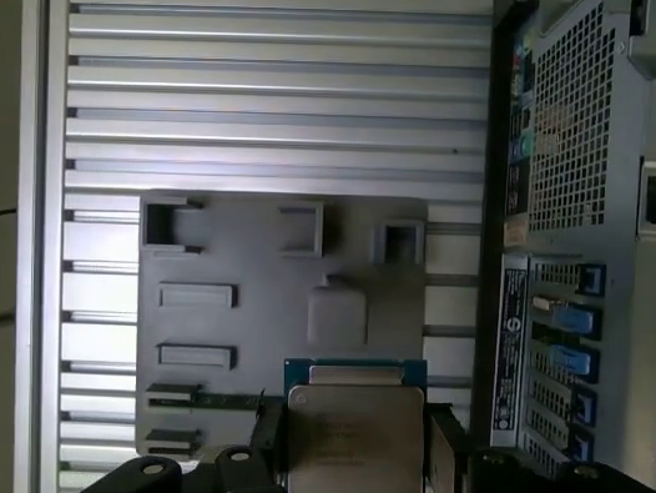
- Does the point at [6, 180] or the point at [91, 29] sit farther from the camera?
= point at [6, 180]
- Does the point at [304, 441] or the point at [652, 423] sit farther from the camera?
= point at [652, 423]
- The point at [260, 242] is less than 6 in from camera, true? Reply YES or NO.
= NO
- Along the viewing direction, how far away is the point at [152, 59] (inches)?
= 15.0
